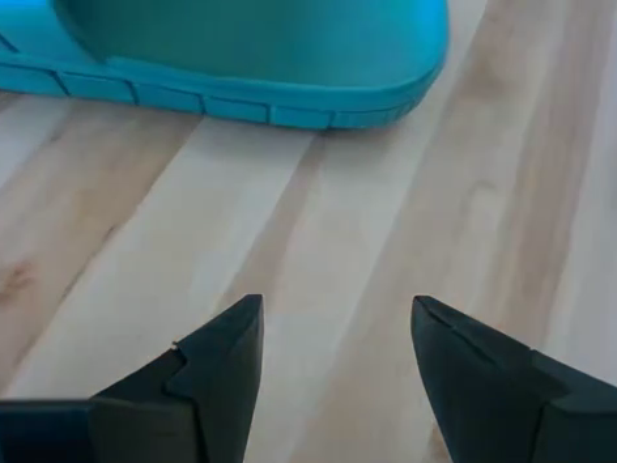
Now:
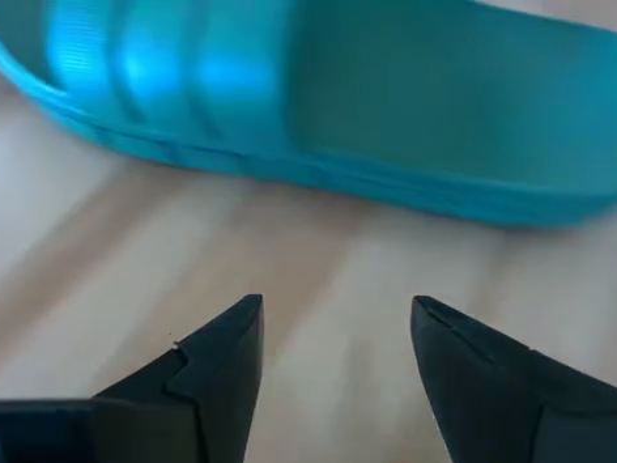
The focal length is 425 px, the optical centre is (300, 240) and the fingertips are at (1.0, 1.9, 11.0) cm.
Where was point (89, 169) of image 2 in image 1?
out of view
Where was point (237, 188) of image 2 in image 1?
[59, 110]
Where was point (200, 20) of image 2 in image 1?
out of view
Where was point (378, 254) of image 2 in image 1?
[200, 170]
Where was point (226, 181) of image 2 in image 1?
[48, 103]
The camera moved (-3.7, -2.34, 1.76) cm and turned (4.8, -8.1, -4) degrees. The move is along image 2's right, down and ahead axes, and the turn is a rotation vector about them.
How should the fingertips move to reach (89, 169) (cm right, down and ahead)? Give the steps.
Match in image 1: out of view, so can't triangulate
Depth by eye ≈ 17.0 cm
Right of the camera = (x - centre x) × depth / focal length = (89 - 300) × 17.0 / 425 = -8.4 cm
Down from the camera = (y - centre y) × depth / focal length = (169 - 240) × 17.0 / 425 = -2.8 cm
From the fingertips = (right, down, depth) - fingertips = (-8.4, -2.8, 17.0) - (1.0, 1.9, 11.0) = (-9.4, -4.7, 6.0) cm
Between the fingers? no
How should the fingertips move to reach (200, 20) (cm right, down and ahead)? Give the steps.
Match in image 1: out of view, so can't triangulate
Depth by eye ≈ 12.3 cm
Right of the camera = (x - centre x) × depth / focal length = (200 - 300) × 12.3 / 425 = -2.9 cm
Down from the camera = (y - centre y) × depth / focal length = (20 - 240) × 12.3 / 425 = -6.4 cm
From the fingertips = (right, down, depth) - fingertips = (-2.9, -6.4, 12.3) - (1.0, 1.9, 11.0) = (-3.9, -8.3, 1.3) cm
Between the fingers? no
